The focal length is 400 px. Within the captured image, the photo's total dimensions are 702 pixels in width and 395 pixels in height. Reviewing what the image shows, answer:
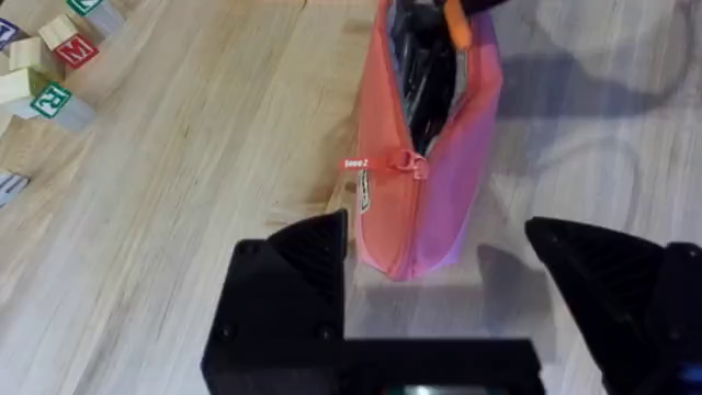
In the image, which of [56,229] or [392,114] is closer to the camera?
[392,114]

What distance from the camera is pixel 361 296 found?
1.019 ft

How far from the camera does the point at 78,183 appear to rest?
35.9cm

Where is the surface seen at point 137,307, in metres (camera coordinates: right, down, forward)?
(-0.170, 0.086, 0.324)

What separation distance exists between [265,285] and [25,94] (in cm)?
36.2

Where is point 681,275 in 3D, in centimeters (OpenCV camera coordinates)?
(11.9, 2.6, 14.2)

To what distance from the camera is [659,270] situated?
14.9 cm

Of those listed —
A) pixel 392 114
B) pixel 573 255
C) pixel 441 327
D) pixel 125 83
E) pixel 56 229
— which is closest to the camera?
pixel 573 255

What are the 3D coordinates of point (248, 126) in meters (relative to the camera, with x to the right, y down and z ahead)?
(-0.089, -0.068, 0.360)

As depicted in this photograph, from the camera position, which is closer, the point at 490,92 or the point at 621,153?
the point at 490,92

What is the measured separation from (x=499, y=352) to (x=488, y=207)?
0.245 metres

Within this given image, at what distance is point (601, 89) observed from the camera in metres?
0.342

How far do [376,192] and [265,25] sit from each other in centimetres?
23.0

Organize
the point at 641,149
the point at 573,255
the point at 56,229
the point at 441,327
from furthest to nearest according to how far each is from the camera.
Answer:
the point at 56,229 > the point at 641,149 > the point at 441,327 > the point at 573,255

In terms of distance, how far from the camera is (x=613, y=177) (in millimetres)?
320

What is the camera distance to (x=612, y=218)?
1.022ft

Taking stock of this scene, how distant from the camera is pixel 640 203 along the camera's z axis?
313 millimetres

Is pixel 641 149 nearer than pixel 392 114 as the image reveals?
No

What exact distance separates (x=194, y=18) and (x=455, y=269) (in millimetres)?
346

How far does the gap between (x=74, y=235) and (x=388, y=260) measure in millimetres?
274

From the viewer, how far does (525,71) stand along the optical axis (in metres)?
0.352

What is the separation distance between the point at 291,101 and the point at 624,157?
0.933 ft

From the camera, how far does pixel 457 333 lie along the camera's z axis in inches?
11.72
